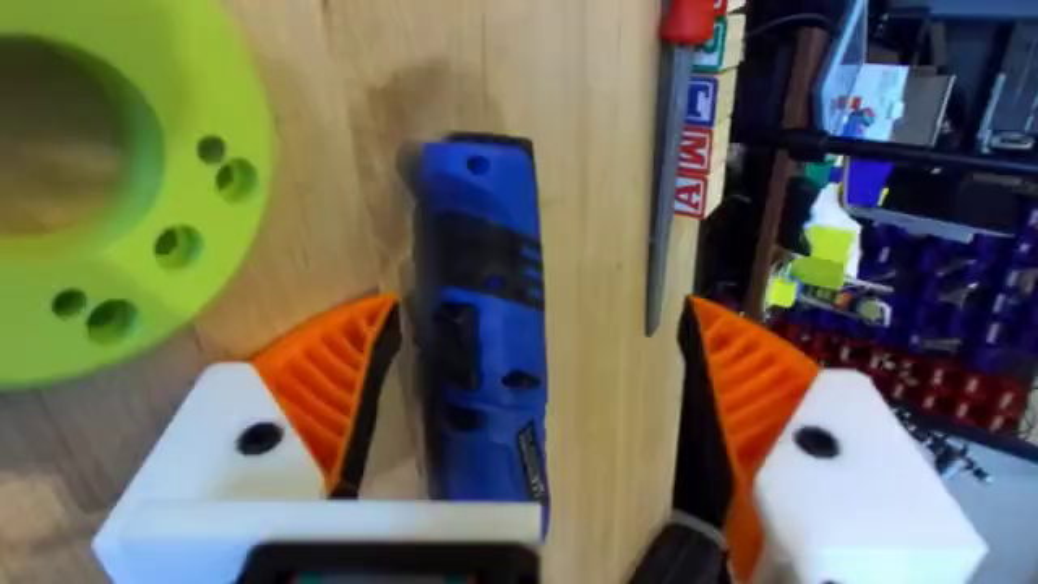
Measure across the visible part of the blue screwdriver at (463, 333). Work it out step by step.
True span ≈ 4.9 cm
Opposite edges: (413, 335), (543, 331)
Span in pixels = √((543 - 413)² + (335 - 331)²) = 130 px
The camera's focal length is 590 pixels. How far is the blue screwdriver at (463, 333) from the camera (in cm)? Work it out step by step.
Depth = focal length · true span / span in pixels = 590 · 4.9 / 130 = 22.2 cm
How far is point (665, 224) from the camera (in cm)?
39.1
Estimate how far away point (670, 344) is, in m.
0.491
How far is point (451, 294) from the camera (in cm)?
20.3
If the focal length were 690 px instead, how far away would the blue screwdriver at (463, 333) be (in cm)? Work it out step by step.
Depth = focal length · true span / span in pixels = 690 · 4.9 / 130 = 26.0 cm
